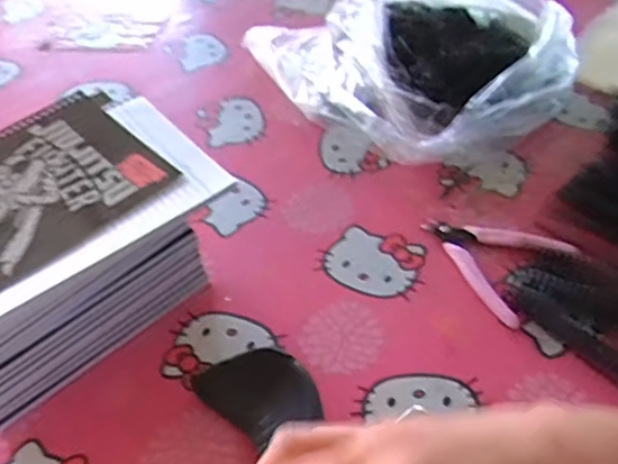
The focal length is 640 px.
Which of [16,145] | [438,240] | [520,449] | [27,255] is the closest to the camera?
[520,449]

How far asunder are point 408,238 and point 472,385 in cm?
14.7

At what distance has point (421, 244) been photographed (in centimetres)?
56.7

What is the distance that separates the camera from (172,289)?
1.718 feet

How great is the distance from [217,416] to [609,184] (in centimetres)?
39.9

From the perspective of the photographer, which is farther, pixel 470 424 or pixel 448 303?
pixel 448 303

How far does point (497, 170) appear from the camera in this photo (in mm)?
632

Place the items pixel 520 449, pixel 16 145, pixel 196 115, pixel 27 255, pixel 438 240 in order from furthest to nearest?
pixel 196 115, pixel 438 240, pixel 16 145, pixel 27 255, pixel 520 449

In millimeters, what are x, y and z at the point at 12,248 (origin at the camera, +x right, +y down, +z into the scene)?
(-201, 11, 424)

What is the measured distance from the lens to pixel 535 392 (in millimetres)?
477

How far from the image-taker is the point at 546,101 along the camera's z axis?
65.6cm

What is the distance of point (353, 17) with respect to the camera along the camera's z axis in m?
0.724

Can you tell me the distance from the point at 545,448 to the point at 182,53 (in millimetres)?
668

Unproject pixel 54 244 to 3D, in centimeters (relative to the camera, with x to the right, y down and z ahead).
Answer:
(-17.2, 0.8, 42.3)

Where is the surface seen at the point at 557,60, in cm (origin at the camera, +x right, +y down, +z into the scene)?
(25.9, -18.0, 67.2)

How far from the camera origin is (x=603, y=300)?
0.512 m

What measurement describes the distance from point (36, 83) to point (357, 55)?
0.385m

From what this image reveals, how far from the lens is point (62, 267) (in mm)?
416

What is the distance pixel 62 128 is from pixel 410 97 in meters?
0.347

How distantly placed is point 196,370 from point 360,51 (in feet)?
1.356

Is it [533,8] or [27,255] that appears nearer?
[27,255]

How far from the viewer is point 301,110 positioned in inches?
27.18

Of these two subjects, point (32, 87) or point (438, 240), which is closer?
point (438, 240)
